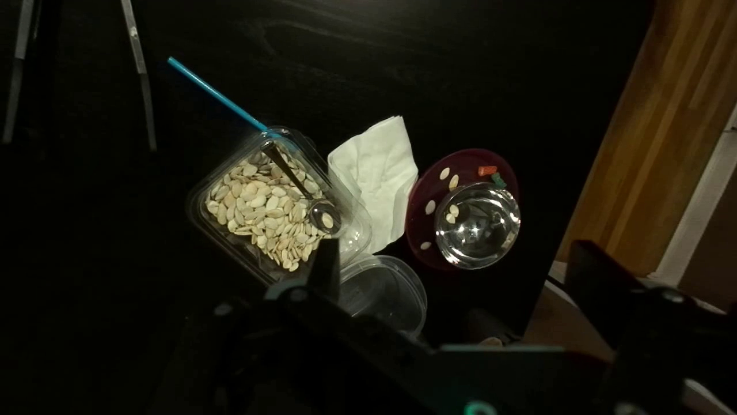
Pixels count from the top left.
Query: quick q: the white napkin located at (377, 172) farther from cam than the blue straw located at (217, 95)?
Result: Yes.
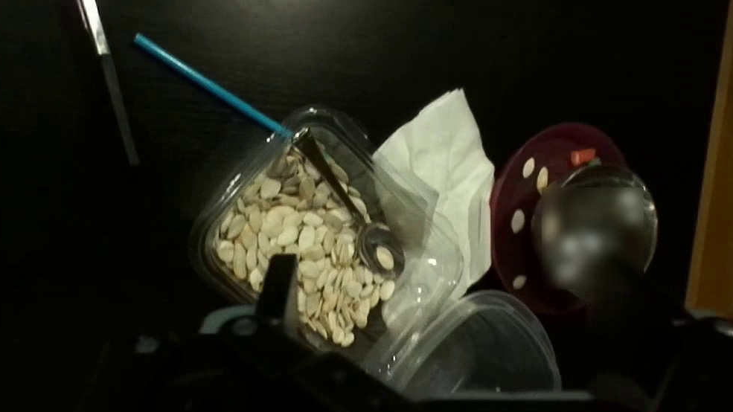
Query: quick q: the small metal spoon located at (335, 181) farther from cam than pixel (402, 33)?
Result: No.
